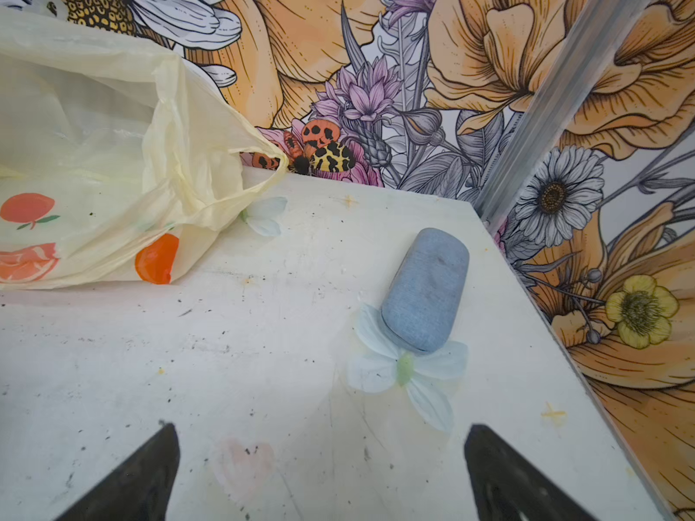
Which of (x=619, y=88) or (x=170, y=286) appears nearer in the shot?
(x=170, y=286)

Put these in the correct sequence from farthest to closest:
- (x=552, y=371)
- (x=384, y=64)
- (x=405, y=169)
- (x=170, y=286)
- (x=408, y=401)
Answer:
1. (x=405, y=169)
2. (x=384, y=64)
3. (x=552, y=371)
4. (x=170, y=286)
5. (x=408, y=401)

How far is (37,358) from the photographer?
18.2 cm

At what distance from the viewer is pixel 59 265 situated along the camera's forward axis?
178mm

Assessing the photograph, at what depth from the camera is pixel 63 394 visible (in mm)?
171

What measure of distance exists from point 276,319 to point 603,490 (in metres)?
0.265

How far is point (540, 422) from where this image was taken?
0.240 metres

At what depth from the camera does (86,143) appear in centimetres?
38.3

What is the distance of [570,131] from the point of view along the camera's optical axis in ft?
1.334

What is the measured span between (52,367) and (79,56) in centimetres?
25.7

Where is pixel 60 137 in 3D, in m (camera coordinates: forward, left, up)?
(0.368, 0.384, 0.154)

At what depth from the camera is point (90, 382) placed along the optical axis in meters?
0.180

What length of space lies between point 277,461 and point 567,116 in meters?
0.490

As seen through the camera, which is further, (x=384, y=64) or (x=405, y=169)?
(x=405, y=169)

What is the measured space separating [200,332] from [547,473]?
0.274 metres

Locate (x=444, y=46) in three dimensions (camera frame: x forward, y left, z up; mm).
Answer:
(378, -114, 240)

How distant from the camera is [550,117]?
416 mm
